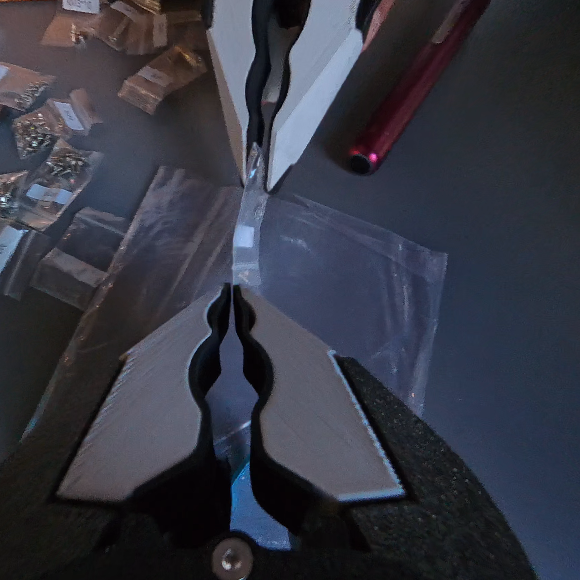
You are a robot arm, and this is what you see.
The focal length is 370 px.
**Question:** Which lies at the greater depth: the grey table at pixel (x=557, y=312) or the dark red tube at pixel (x=419, y=75)?
**Answer:** the dark red tube

**Question:** Find the depth of pixel (x=195, y=292).
**Answer:** roughly 191 millimetres

**Question:** Please report the distance between the lens and pixel (x=404, y=79).
**Answer:** roughly 243 millimetres

**Question:** How much distance separates the camera from pixel (x=73, y=352)?
**Answer:** roughly 173 millimetres

